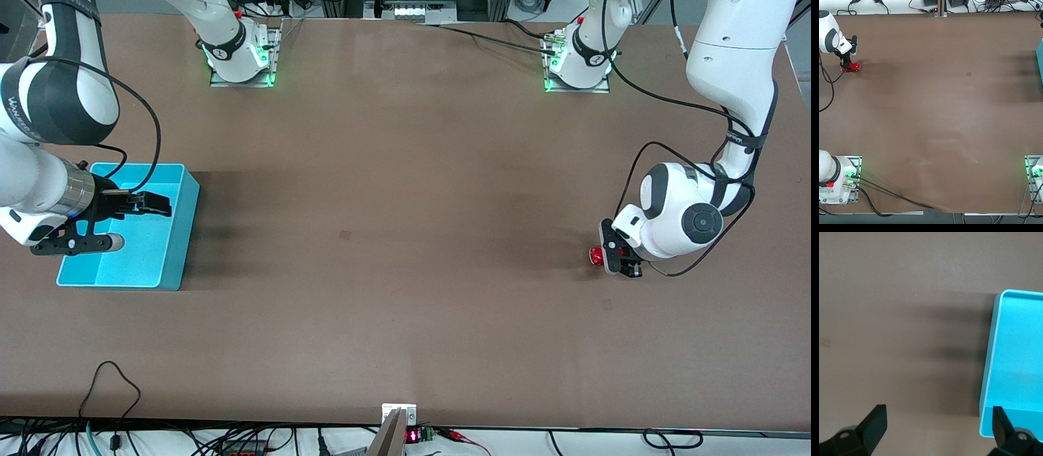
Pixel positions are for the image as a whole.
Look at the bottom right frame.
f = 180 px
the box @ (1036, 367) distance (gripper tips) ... 366 mm.
